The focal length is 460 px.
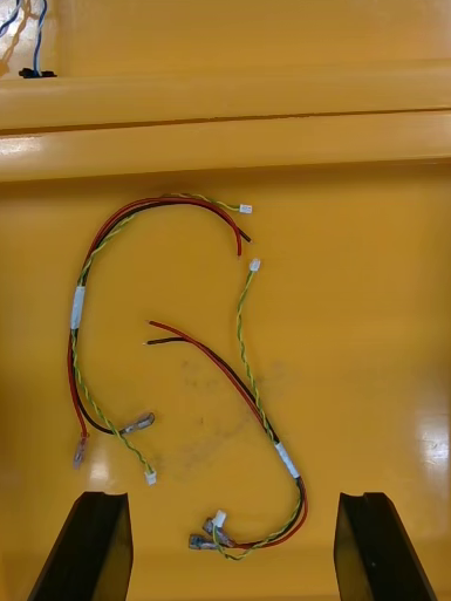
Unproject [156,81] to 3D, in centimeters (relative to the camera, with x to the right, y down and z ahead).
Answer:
(-2.3, -7.2, 14.8)

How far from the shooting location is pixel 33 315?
9.50 inches

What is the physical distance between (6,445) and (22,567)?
0.292ft

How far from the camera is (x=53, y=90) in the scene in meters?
0.149

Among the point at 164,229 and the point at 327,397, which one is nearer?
the point at 164,229

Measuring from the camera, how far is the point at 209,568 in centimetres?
29.1

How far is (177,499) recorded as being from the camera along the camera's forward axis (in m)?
0.275

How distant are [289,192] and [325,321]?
69mm

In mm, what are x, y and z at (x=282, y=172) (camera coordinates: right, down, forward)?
(27, -60, 215)

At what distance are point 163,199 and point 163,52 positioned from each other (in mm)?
65

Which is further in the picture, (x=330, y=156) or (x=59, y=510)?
(x=59, y=510)

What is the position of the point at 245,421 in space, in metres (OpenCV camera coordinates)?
(0.011, 0.066, 0.258)

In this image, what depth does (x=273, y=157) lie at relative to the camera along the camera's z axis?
15.3 centimetres

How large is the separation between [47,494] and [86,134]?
0.218 m

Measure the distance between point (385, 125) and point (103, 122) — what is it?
0.094m

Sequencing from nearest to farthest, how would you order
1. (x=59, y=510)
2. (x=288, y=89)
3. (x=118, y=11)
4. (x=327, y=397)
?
(x=288, y=89), (x=118, y=11), (x=327, y=397), (x=59, y=510)

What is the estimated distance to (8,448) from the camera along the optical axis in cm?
26.7

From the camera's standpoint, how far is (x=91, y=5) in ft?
0.637

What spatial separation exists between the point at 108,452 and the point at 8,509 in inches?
2.95

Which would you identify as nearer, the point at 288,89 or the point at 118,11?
the point at 288,89

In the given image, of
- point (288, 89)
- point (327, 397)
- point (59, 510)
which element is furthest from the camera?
point (59, 510)

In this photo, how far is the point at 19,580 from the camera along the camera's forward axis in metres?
0.298

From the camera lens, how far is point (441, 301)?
0.771 feet
